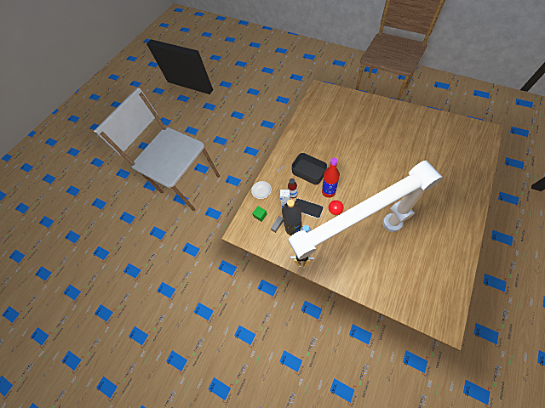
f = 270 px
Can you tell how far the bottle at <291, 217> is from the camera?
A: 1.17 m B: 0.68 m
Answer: A
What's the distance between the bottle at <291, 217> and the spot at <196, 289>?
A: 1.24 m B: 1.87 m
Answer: A
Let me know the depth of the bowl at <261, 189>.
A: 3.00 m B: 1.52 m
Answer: B
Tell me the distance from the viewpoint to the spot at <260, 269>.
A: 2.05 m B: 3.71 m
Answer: A
